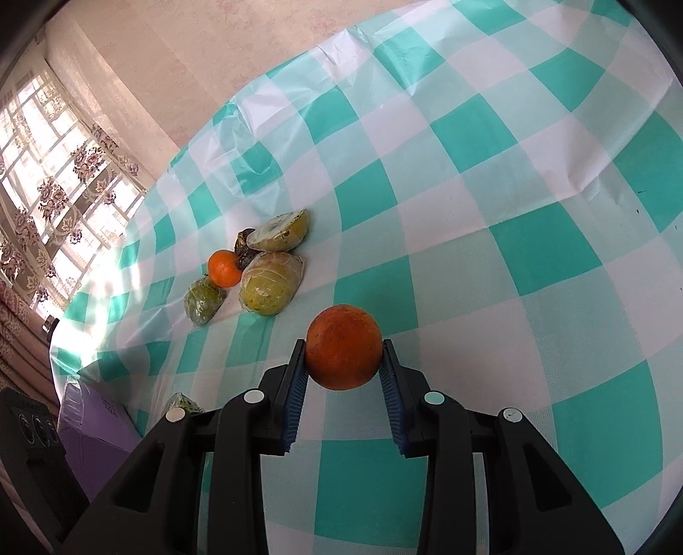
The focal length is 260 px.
How far into the scene is pixel (345, 190), counting from the camera? Tell me briefly.
Answer: Along the camera's viewing axis, pixel (345, 190) is 24.4 cm out.
how far away is pixel (340, 366) from pixel (244, 233)
Tell me briefly.
Answer: In the real scene, pixel (244, 233) and pixel (340, 366) are separated by 24.7 cm, point to point.
Which is at a greater distance from the camera, pixel (244, 233) or pixel (205, 360)? Tell me briefly.
Answer: Of pixel (244, 233) and pixel (205, 360), the one farther from the camera is pixel (244, 233).
